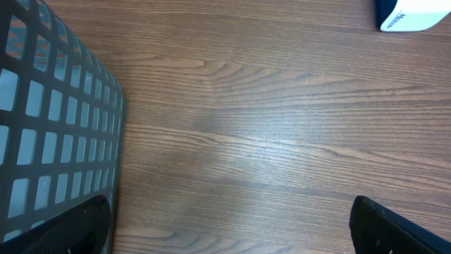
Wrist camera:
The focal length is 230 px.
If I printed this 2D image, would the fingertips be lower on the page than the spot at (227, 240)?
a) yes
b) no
b
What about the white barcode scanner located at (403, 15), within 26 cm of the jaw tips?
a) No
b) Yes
a
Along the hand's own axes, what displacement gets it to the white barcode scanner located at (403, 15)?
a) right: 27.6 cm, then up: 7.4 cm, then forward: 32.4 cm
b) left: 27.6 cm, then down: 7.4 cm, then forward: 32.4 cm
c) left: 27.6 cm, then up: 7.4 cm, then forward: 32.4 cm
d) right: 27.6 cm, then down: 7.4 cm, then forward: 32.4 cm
a
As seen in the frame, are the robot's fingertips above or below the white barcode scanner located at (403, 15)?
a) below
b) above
a
